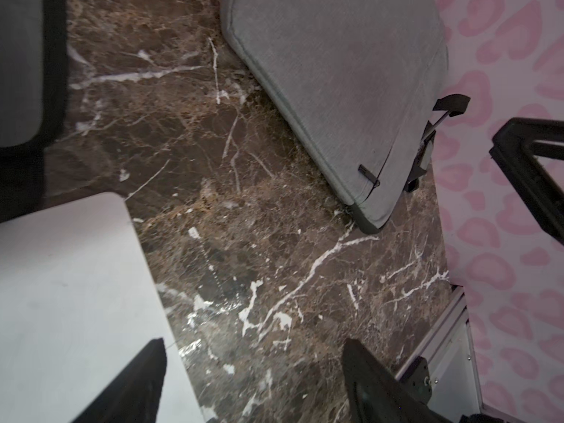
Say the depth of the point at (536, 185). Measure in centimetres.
I'd say 15.1 centimetres.
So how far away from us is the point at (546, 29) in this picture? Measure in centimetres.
The point at (546, 29) sits about 41.6 centimetres away.
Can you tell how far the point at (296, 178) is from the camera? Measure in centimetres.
Depth: 26.7 centimetres.
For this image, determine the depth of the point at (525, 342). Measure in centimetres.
Close to 53.7 centimetres.
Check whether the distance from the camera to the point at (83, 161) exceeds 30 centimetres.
No
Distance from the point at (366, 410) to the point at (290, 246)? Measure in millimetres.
That's roughly 180 millimetres.
